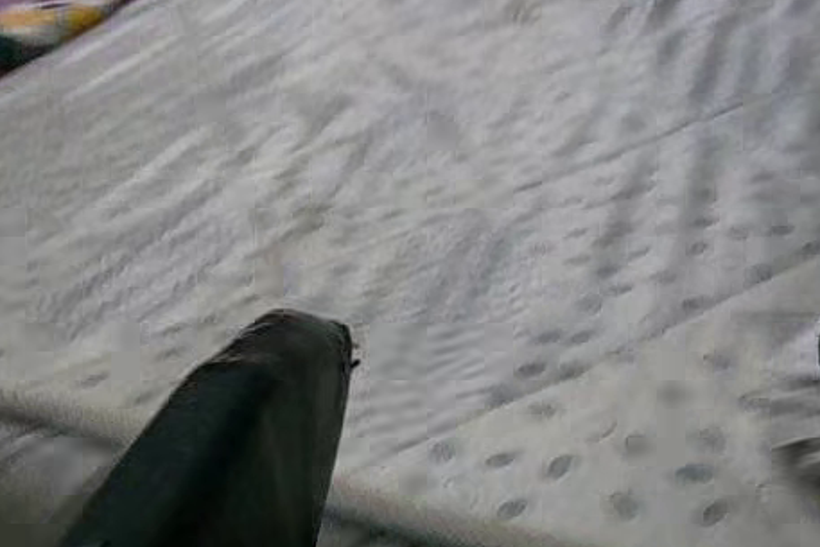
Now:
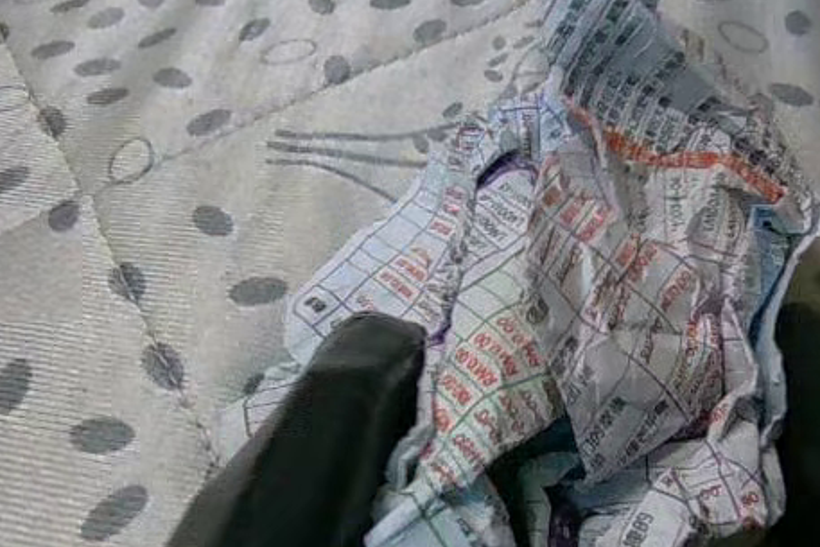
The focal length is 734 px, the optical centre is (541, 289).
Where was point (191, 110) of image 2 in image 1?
[684, 294]
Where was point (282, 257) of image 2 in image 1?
[769, 372]
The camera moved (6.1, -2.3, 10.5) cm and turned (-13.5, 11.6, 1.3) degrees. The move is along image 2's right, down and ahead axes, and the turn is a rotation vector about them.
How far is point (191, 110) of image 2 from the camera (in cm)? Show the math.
In image 1: (684, 294)
Lens distortion: small
With the camera's turn undone = (684, 294) rotated by (13.5, -11.6, -1.3) degrees = (533, 117)
Disparity in x = 533 − 191 = 342 px
Pixels from centre = 533 − 541 = -8 px
Depth = (focal length × move right − pixels from centre × move ahead) / disparity = (734 × 6.1 − (-8) × 10.5) / 342 = (4477.4 − (-84)) / 342 = 4561.4 / 342 = 13.3 cm
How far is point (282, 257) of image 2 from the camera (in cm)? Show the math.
In image 1: (769, 372)
Lens distortion: small
With the camera's turn undone = (769, 372) rotated by (13.5, -11.6, -1.3) degrees = (613, 194)
Disparity in x = 613 − 282 = 331 px
Pixels from centre = 613 − 541 = 72 px
Depth = (focal length × move right − pixels from centre × move ahead) / disparity = (734 × 6.1 − 72 × 10.5) / 331 = (4477.4 − 756) / 331 = 3721.4 / 331 = 11.2 cm
